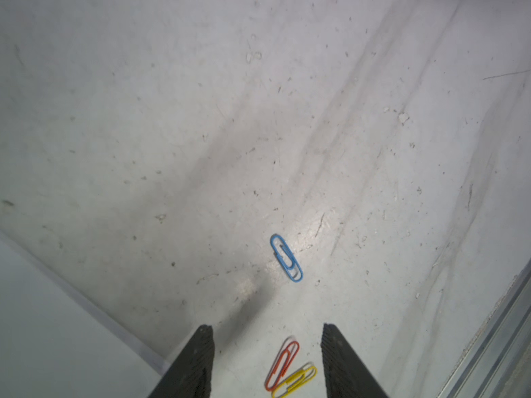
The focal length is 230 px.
In the left-right direction, how far is the freed blue paperclip seen at 296,277 from the fingers in centimeters? Return JSON. Count right as positive. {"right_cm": 1.9}
how much to move the arm left or right and up or down so it lines up with the yellow paperclip seen at 303,375
Report lengths in centimeters. Return JSON. Count right and down as positive. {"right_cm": 2.3, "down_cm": 5.1}
Would moving the gripper 1.5 cm in its pointing direction leave it still before the freed blue paperclip seen at 296,277? Return JSON. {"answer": true}
Approach-axis distance from fingertips to the yellow paperclip seen at 303,375, please. Report lengths in centimeters. Return JSON. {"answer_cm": 1.3}
